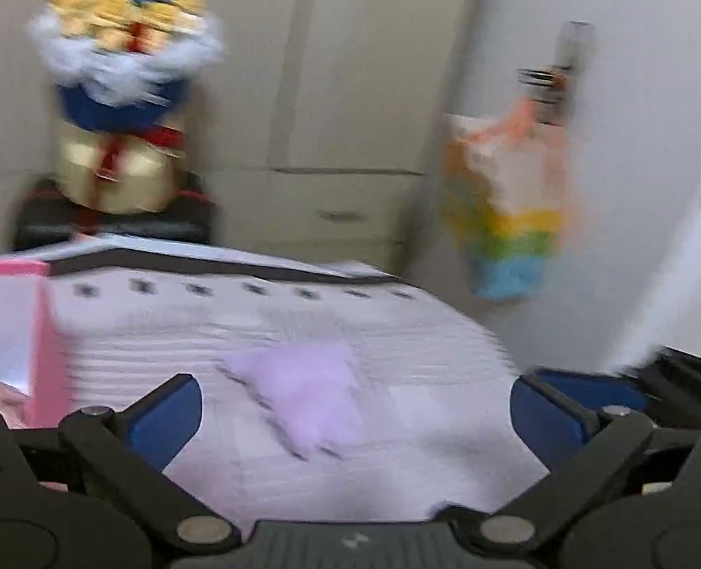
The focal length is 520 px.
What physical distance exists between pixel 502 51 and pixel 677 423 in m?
0.89

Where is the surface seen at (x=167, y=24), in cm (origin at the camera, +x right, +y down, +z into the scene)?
(-23.6, -33.1, 57.2)

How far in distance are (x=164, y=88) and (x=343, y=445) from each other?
0.53m

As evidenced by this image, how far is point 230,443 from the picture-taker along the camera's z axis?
0.33m

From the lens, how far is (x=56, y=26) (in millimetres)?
507

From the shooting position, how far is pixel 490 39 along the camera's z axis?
0.93 meters

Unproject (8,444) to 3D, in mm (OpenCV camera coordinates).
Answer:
(-62, 30, 76)

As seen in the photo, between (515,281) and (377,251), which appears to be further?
(377,251)

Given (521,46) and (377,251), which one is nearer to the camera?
(521,46)

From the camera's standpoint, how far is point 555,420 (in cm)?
11.0

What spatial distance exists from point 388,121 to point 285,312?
27.86 inches

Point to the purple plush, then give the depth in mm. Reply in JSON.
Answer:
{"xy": [302, 397], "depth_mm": 339}

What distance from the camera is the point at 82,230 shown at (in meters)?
0.70

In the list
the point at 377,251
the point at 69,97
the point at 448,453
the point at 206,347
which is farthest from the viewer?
the point at 377,251

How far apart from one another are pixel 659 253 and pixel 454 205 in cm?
38.5

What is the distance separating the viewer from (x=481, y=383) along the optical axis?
443mm

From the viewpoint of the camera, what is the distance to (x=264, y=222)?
1.10 metres

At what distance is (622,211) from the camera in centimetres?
64.4
